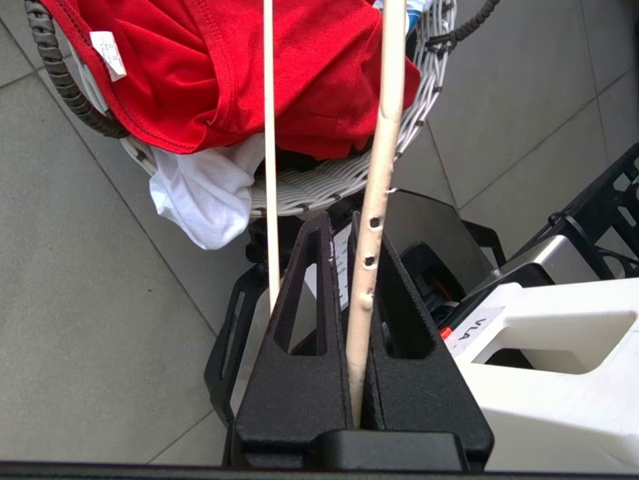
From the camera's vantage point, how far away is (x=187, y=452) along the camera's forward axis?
77.3 centimetres

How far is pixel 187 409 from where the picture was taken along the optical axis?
75.9cm

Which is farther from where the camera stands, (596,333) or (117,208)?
(117,208)

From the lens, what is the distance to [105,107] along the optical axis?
284 mm

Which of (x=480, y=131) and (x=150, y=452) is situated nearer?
(x=150, y=452)

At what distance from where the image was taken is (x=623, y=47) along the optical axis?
1282mm

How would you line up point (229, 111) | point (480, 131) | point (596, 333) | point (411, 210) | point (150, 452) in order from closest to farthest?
point (229, 111) → point (596, 333) → point (411, 210) → point (150, 452) → point (480, 131)

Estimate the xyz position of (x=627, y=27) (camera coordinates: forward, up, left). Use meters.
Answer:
(1.270, 0.603, -0.874)

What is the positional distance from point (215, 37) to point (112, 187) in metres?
0.414

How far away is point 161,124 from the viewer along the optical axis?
30.6 centimetres

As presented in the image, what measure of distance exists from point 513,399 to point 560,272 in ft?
0.849

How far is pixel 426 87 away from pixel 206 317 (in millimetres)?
515

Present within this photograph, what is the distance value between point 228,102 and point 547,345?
338mm

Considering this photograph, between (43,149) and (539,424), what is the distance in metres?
0.650

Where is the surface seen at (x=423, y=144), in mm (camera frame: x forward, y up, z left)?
(950, 206, -223)

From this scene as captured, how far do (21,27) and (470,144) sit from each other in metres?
0.883

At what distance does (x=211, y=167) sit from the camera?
0.354 meters

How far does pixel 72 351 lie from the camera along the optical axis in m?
0.646

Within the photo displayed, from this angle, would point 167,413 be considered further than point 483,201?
No

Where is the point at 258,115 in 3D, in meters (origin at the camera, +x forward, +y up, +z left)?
(0.299, 0.086, 0.043)

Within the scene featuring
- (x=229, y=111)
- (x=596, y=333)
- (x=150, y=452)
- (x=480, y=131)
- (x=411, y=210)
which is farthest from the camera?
(x=480, y=131)

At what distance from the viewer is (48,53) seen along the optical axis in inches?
9.56

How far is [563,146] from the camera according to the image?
4.020 ft
